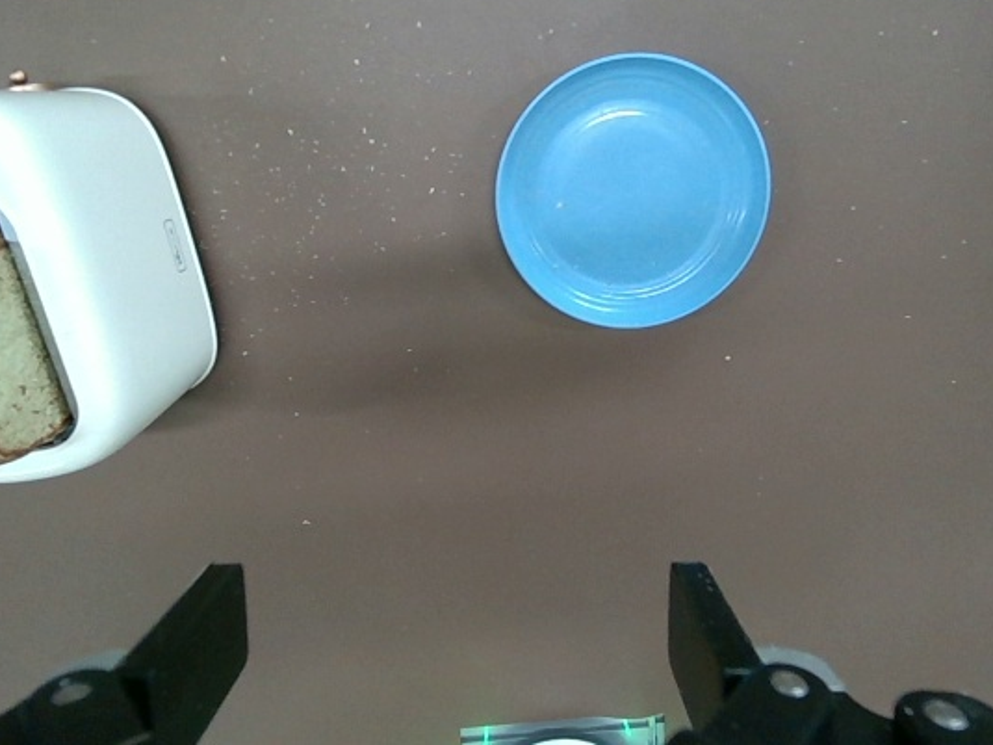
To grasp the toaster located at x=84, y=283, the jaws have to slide left.
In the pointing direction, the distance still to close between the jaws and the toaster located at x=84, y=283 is 23.8 centimeters.
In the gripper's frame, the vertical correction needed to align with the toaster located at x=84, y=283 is 5.5 centimeters up.
